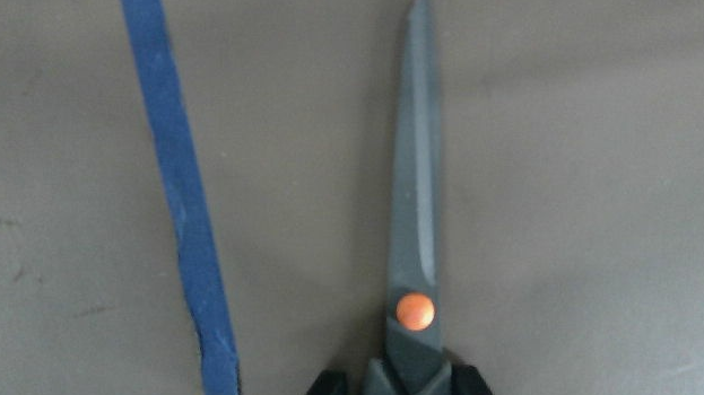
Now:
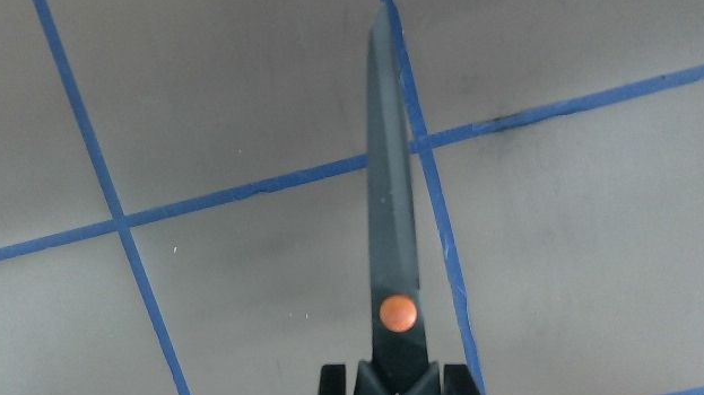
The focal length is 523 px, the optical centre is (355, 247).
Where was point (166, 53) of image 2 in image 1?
out of view
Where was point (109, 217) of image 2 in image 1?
out of view
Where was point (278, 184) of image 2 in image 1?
out of view
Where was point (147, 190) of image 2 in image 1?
out of view
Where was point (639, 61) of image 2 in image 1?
out of view
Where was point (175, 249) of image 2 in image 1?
out of view
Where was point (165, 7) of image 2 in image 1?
out of view
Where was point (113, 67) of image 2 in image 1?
out of view
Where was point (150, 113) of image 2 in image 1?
out of view
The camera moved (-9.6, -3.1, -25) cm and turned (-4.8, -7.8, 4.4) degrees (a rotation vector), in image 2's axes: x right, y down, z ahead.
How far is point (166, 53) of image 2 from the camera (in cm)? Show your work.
In image 1: out of view, so can't triangulate
Depth by eye ≈ 37.6 cm
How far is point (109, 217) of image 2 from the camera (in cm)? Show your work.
In image 1: out of view, so can't triangulate
Depth by eye ≈ 40.0 cm
